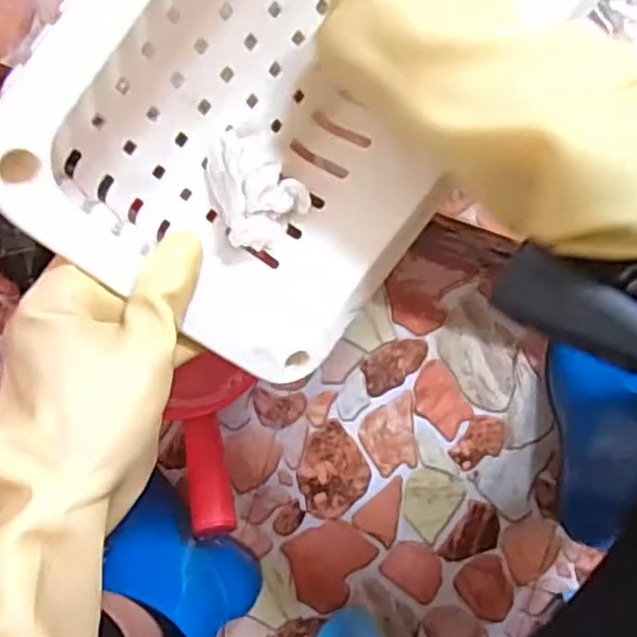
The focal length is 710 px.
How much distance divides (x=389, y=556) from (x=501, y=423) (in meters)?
0.178

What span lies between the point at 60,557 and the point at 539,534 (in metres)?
0.568

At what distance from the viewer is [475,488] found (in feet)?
2.350

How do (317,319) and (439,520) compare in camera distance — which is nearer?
(317,319)

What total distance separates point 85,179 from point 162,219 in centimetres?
5.3

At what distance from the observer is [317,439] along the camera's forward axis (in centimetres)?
71.3

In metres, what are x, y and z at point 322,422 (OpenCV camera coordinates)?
(0.004, 0.108, 0.713)

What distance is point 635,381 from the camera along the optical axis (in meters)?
0.647

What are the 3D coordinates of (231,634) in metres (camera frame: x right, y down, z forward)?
(-0.091, 0.329, 0.705)

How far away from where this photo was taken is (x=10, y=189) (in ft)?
0.865

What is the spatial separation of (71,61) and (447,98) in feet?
0.505

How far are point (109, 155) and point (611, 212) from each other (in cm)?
25.4

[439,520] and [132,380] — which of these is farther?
[439,520]

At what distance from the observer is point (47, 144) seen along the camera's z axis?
0.871ft

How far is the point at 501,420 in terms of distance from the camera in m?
0.719

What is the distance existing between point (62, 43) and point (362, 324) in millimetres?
486

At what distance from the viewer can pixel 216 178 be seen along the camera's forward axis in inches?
16.46

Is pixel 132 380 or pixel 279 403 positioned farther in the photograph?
pixel 279 403

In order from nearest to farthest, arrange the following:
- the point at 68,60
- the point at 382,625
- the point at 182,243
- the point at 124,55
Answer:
the point at 68,60, the point at 182,243, the point at 124,55, the point at 382,625

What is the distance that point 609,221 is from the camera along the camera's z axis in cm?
27.3

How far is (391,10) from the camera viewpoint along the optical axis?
32.7 centimetres

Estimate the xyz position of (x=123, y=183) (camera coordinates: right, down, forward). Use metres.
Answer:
(-0.108, -0.073, 0.396)

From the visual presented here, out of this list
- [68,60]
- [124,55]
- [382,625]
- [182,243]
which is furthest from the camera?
[382,625]
